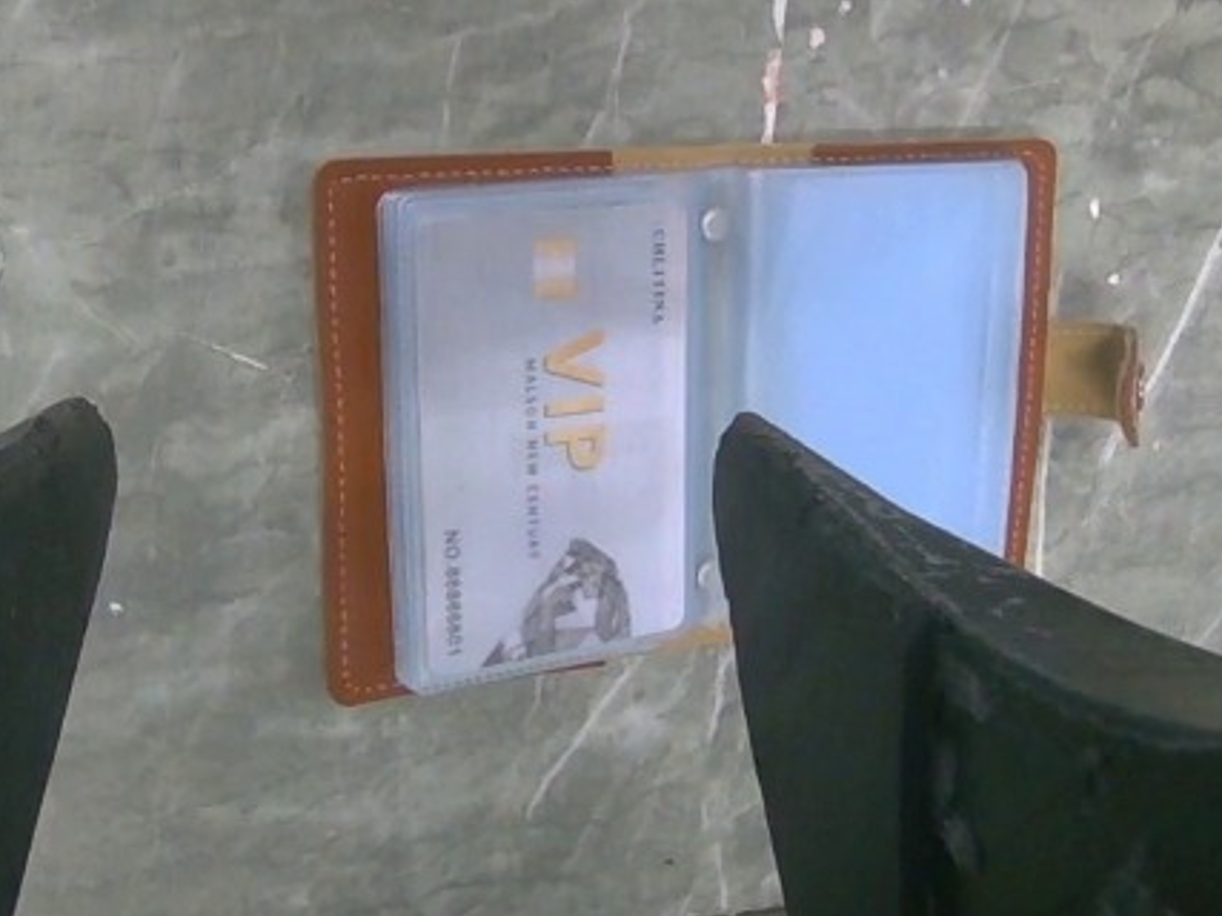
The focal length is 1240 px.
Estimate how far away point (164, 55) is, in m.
0.213
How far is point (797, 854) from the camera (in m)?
0.111
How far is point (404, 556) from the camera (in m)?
0.227
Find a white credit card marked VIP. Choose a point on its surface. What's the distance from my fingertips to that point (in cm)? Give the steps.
Where the fingertips would meet: pixel (409, 428), depth ≈ 14.9 cm
White credit card marked VIP: pixel (550, 301), depth ≈ 22.7 cm
Ahead = object depth − fingertip depth = 22.7 − 14.9 = 7.8 cm
Right of the fingertips ≈ 2.3 cm
Down from the fingertips ≈ -1.4 cm
Straight-line distance = √(ahead² + right² + down²) = √(7.8² + 2.3² + (-1.4)²) = 8.3 cm
